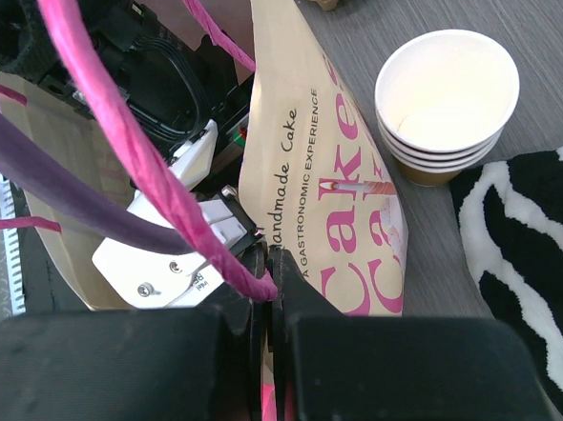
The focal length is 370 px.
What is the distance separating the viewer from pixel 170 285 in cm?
14.5

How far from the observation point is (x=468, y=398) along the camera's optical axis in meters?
0.030

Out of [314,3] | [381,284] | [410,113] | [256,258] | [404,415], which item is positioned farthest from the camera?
[314,3]

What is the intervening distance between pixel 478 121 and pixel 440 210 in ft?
0.443

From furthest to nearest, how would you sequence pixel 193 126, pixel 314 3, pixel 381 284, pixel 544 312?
pixel 314 3 → pixel 544 312 → pixel 381 284 → pixel 193 126

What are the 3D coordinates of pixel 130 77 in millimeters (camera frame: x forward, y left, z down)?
(159, 65, -57)

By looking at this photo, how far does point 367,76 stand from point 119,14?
30.6 cm

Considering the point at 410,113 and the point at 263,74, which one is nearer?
the point at 263,74

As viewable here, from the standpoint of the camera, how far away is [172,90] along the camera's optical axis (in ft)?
0.556

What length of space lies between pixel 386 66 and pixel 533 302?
0.698 ft

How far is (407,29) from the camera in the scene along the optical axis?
0.400 meters

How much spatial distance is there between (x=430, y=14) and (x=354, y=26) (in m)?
0.080

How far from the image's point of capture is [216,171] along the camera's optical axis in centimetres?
18.6

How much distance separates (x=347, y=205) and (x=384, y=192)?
5.4 centimetres

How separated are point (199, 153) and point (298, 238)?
0.059 m

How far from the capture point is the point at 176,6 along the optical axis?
19.7 centimetres

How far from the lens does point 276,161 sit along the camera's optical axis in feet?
0.486

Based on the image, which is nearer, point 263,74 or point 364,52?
point 263,74

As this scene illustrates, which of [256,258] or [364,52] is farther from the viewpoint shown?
[364,52]

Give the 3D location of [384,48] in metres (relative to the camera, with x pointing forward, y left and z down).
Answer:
(0.403, -0.111, -0.175)

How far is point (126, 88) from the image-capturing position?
6.32 inches

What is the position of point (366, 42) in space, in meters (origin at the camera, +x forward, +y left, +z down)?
(0.410, -0.094, -0.185)

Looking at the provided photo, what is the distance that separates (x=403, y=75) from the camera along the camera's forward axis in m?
0.256
